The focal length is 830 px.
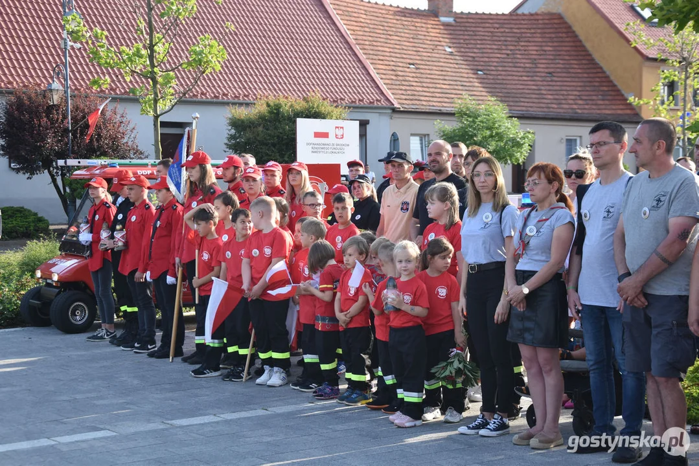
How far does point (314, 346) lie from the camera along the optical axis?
8305 mm

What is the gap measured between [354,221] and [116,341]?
368 centimetres

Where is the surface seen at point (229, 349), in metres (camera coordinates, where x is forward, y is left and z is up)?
(9.05, 1.31, -1.27)

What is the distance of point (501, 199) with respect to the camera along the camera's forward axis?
262 inches

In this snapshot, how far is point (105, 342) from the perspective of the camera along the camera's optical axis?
36.3 feet

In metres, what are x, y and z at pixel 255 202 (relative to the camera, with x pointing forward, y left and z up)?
(8.68, 0.98, 0.31)

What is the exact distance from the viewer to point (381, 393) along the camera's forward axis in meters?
7.50

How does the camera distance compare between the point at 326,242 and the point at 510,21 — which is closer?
the point at 326,242

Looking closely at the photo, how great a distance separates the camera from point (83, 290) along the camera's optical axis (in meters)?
11.7

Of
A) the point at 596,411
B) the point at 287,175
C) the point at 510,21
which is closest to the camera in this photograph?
the point at 596,411

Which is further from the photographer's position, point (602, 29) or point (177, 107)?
point (602, 29)

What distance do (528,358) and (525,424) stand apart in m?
0.97

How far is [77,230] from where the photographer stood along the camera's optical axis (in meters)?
12.0

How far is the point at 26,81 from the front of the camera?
983 inches

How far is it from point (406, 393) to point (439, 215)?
1608 millimetres

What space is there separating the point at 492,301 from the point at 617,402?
1281mm

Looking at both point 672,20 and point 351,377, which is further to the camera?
point 351,377

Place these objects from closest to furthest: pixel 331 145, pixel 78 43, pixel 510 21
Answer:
pixel 331 145 < pixel 78 43 < pixel 510 21

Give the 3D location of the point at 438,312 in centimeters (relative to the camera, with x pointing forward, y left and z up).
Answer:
(711, -76, -68)

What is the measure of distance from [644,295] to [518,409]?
6.30 ft

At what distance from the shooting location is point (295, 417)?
7.24 m

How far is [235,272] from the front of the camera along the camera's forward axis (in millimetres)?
8992

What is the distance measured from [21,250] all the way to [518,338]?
44.4ft
